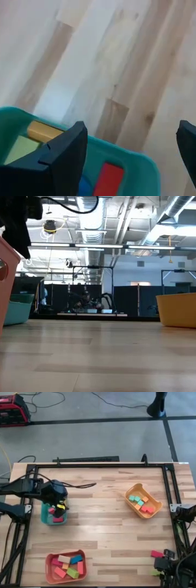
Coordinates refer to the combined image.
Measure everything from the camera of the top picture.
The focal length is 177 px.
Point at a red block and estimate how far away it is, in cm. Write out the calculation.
Pixel: (109, 178)
Opposite edges: (98, 178), (119, 185)
Apparent span = sqrt((119 - 98)^2 + (185 - 178)^2) = 22 px
True span: about 3.0 cm
Distance = focal length * true span / apparent span = 177 * 3.0 / 22 = 24.1 cm
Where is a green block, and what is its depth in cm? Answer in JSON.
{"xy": [21, 151], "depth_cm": 23.3}
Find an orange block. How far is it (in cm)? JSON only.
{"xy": [44, 131], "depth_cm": 22.8}
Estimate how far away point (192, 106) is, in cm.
30.2
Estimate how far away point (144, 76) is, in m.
0.296
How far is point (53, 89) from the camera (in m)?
0.269
